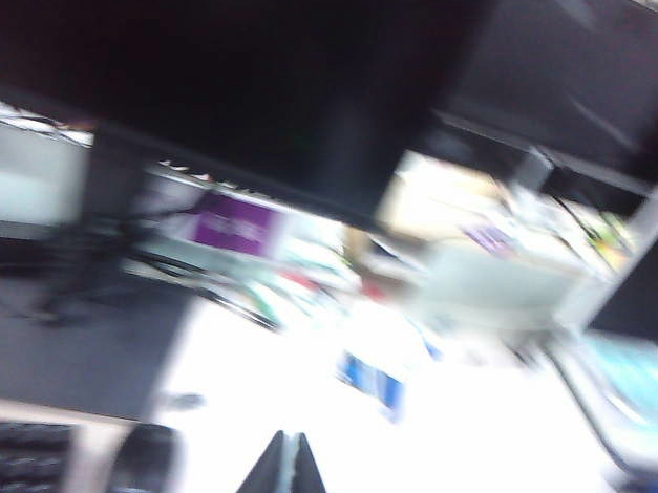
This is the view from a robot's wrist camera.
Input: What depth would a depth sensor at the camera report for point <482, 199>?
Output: approximately 93.0 centimetres
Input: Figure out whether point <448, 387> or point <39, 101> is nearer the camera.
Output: point <39, 101>
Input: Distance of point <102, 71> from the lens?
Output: approximately 36.1 centimetres
